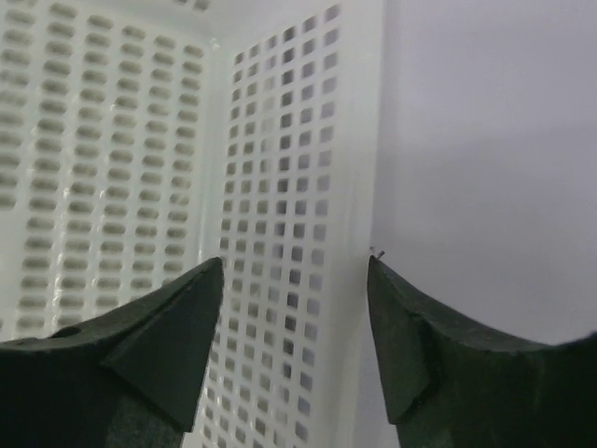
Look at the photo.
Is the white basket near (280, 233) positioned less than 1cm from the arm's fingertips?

no

